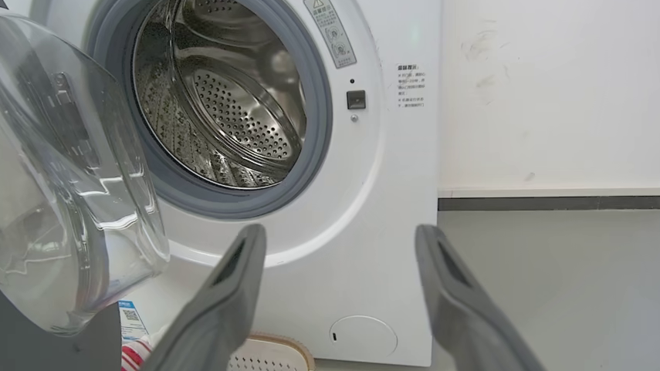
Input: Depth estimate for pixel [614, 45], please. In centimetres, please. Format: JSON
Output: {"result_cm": 88.0}
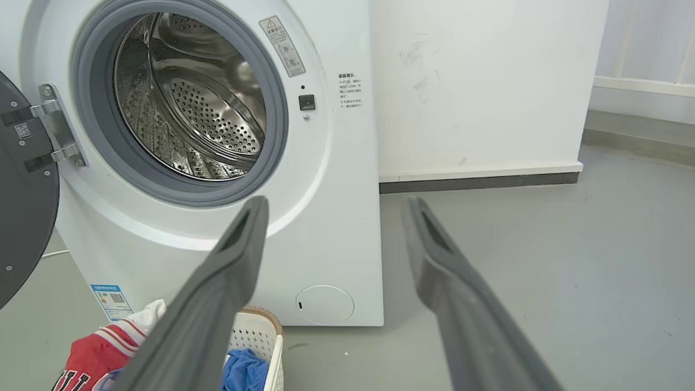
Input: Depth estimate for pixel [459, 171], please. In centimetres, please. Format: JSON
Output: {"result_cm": 115.9}
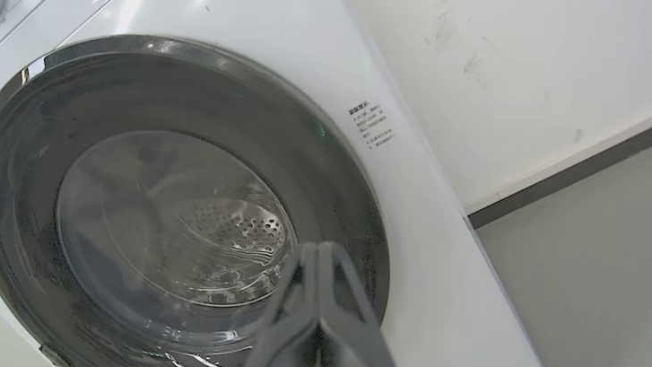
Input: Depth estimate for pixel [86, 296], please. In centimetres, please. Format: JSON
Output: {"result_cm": 56.0}
